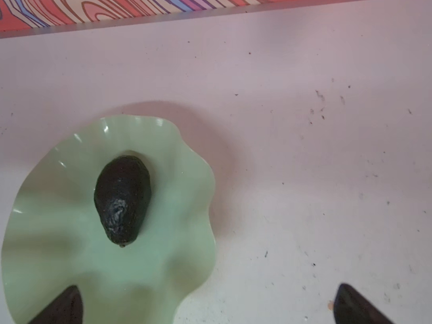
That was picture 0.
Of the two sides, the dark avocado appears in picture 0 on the left.
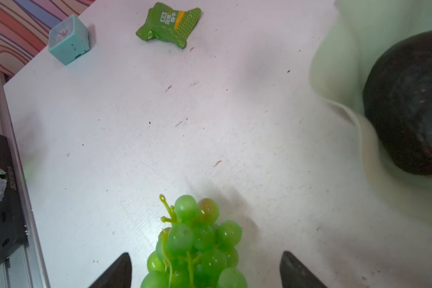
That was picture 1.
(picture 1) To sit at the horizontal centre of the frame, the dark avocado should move left.
